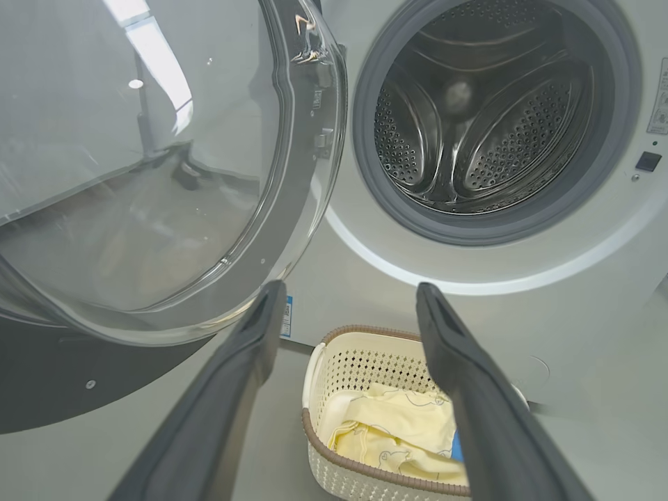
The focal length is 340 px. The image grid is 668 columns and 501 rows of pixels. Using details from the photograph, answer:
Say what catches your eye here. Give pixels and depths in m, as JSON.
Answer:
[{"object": "cream basket", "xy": [357, 361], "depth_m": 0.572}, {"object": "white washing machine", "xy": [599, 279], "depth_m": 0.447}]

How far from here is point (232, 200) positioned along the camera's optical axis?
1.057ft

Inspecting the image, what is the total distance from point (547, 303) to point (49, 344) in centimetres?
55.8

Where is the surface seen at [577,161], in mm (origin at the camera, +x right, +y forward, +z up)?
(304, 411, 112)

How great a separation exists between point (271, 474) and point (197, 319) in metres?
0.356

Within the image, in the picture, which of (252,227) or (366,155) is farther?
(366,155)

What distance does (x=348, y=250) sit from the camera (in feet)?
1.700

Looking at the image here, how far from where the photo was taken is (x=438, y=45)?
38.8 cm

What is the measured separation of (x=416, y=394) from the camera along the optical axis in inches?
20.54

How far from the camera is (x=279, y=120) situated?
318mm

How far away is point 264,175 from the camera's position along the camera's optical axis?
34.1cm

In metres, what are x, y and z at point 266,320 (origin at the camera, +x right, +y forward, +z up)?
(-0.018, 0.092, -0.018)

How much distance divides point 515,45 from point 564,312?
0.368 metres

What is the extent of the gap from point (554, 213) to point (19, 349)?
1.780 ft

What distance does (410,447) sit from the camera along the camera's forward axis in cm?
44.9

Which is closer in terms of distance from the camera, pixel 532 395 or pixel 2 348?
pixel 2 348

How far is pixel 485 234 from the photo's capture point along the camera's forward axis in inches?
18.68

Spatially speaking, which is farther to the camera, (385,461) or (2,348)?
(385,461)
